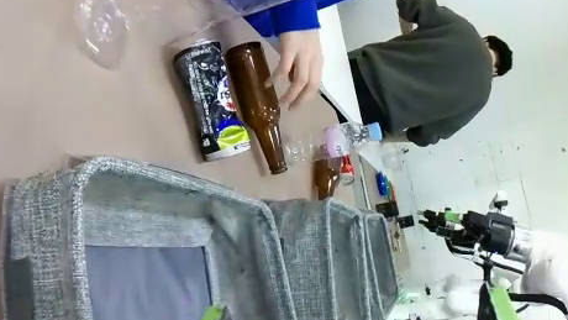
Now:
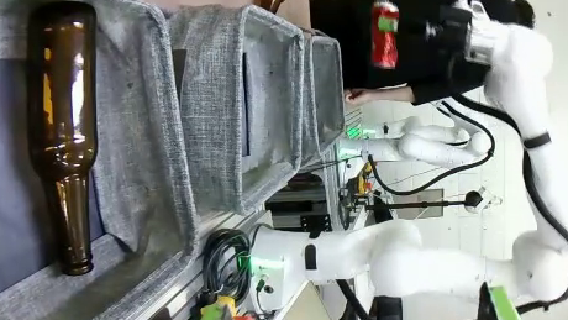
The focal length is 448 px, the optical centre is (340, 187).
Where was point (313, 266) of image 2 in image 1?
out of view
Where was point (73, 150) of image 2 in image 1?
out of view
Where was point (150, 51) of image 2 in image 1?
[262, 241]
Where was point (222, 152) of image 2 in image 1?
out of view
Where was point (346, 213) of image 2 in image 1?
out of view
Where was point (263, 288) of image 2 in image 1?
out of view
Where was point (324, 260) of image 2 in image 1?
out of view
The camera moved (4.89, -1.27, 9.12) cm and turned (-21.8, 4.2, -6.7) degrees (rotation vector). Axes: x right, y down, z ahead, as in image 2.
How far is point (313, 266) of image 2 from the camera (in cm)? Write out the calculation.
In image 1: out of view, so can't triangulate
Depth by eye ≈ 99.3 cm
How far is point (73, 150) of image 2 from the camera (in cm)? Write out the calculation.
In image 1: out of view, so can't triangulate
Depth by eye ≈ 25.5 cm
